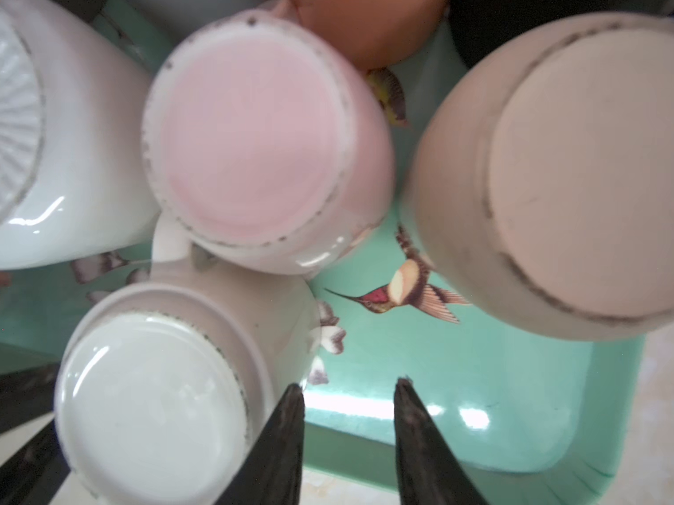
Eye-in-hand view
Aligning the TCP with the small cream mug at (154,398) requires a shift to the left.
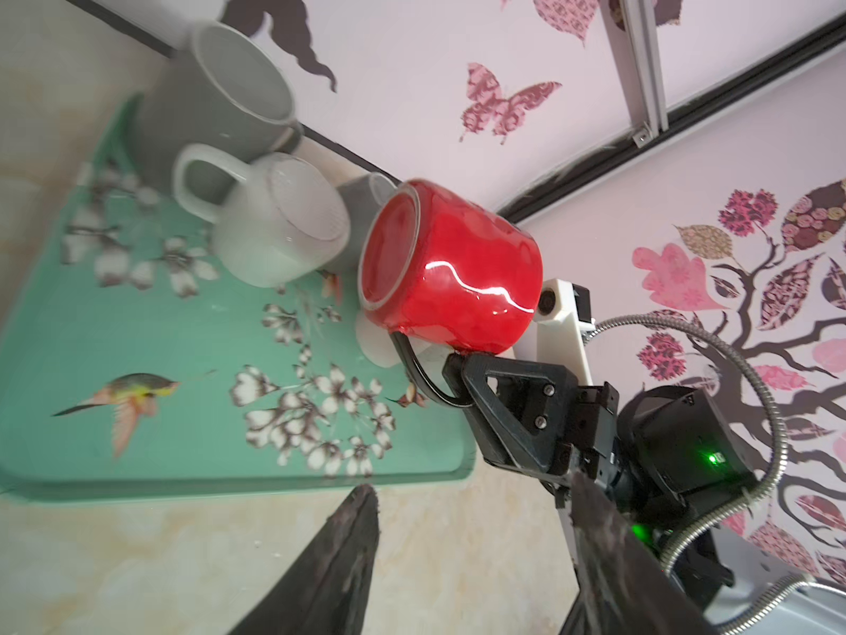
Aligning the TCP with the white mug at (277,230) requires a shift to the left.
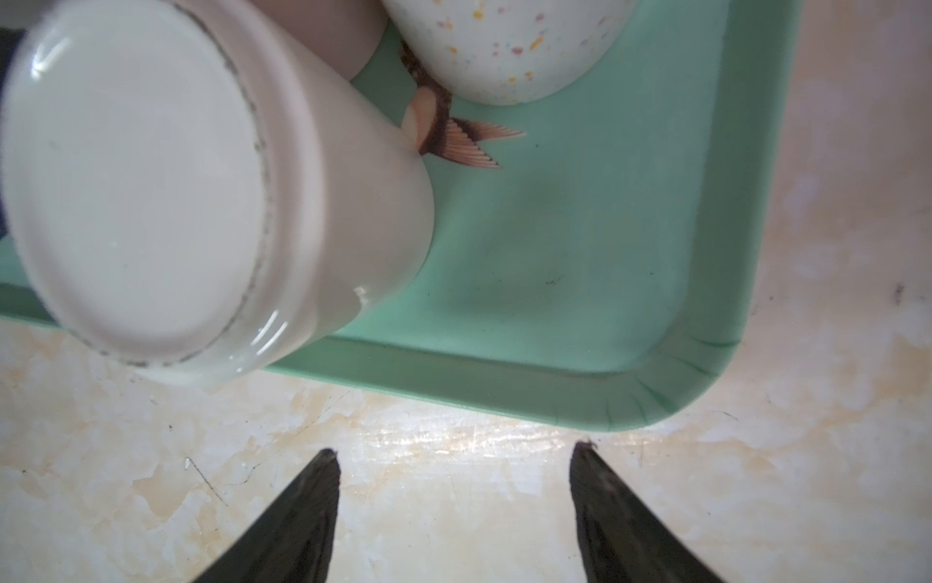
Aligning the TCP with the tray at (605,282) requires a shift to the right.
